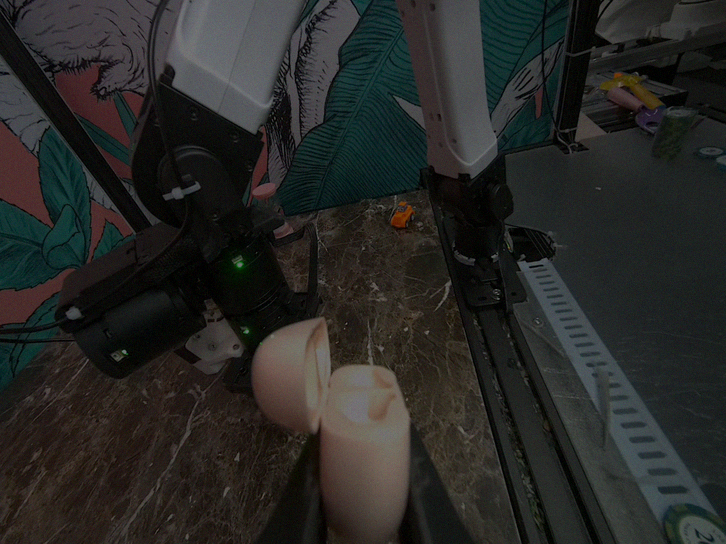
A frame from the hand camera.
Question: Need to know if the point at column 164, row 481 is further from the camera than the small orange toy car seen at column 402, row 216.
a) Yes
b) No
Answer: b) No

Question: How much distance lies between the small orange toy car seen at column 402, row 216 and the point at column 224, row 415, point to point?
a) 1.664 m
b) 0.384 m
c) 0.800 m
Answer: b) 0.384 m

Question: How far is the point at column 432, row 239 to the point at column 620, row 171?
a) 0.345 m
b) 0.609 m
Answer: a) 0.345 m

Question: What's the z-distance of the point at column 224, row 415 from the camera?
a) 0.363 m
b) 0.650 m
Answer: a) 0.363 m

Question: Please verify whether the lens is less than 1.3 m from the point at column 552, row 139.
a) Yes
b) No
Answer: a) Yes

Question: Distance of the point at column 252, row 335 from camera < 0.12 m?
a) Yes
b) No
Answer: b) No

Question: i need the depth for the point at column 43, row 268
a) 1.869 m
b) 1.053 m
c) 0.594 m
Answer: c) 0.594 m

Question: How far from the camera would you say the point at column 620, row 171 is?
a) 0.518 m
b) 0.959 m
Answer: a) 0.518 m

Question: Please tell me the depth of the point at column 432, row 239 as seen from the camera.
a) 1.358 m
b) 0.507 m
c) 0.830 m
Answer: b) 0.507 m

